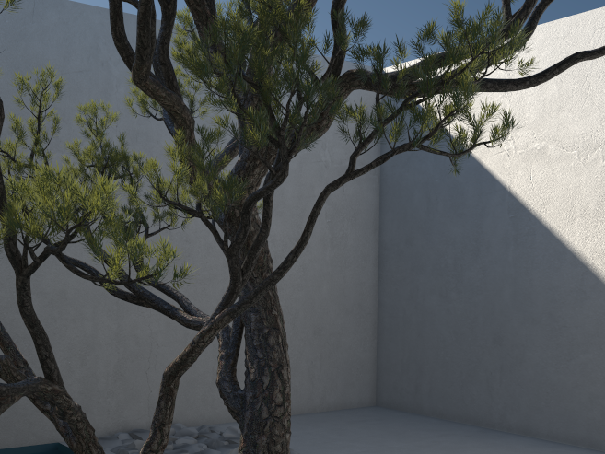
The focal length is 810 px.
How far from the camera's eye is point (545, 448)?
5038 millimetres

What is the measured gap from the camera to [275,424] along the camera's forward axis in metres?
2.36

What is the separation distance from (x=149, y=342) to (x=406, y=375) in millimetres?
2123

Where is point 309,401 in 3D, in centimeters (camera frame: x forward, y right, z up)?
(622, 6, -136)

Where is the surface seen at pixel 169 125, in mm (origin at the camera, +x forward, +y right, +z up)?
(2769, -443, 335)

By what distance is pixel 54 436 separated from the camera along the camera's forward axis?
4995mm

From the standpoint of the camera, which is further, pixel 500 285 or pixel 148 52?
pixel 500 285

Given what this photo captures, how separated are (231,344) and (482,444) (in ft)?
10.3

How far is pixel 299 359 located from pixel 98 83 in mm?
2470

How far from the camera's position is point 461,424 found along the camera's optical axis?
5819mm

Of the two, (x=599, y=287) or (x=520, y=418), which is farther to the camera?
(x=520, y=418)

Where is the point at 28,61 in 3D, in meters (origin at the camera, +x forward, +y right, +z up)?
(5.03, -1.65, 0.99)

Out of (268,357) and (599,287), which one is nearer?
(268,357)

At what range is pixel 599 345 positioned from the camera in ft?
16.6

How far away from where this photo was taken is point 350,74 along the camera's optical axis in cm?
222

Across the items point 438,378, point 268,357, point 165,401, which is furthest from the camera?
point 438,378

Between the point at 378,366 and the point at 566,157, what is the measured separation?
7.60 ft

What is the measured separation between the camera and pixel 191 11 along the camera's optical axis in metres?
2.37

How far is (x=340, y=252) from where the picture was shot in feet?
21.2

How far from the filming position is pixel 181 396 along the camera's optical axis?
5550mm

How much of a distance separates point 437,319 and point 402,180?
1.15 metres

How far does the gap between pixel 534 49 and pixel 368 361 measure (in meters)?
2.68

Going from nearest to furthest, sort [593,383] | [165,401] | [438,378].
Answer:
[165,401]
[593,383]
[438,378]
